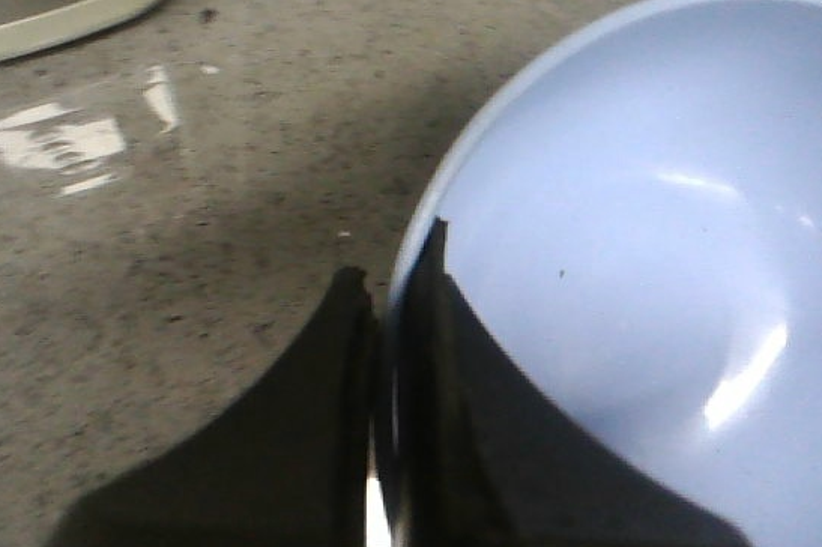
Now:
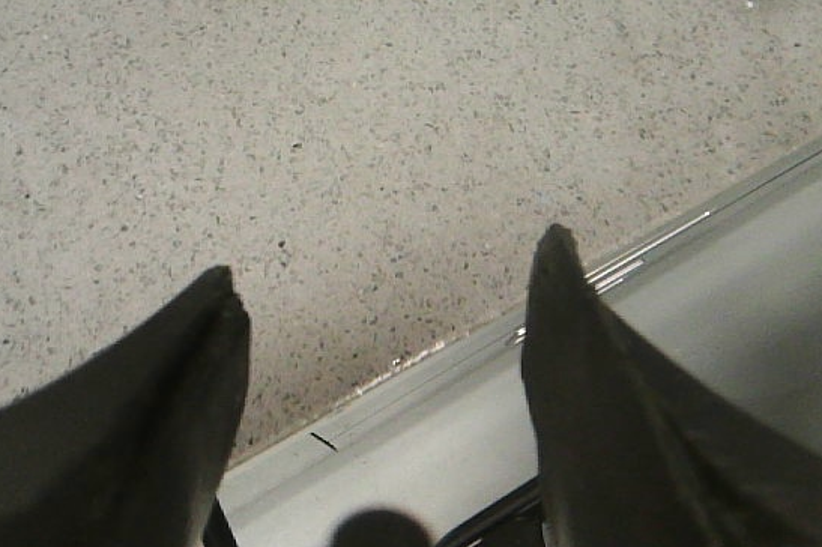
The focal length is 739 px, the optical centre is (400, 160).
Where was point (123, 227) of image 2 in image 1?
out of view
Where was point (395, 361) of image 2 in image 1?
out of view
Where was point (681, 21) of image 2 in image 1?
out of view
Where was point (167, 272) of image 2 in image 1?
out of view
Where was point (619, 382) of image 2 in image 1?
on the gripper
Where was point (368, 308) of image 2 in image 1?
out of view
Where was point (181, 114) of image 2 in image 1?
out of view
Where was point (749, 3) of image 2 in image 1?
out of view
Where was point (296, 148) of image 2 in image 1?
out of view
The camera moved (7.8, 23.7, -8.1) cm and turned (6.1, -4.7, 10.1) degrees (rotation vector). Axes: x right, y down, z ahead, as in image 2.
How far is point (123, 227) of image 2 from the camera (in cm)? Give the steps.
Match in image 1: out of view, so can't triangulate
Depth by eye ≈ 28.4 cm
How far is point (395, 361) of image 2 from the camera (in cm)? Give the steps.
Match in image 1: out of view, so can't triangulate
Depth by eye ≈ 26.8 cm
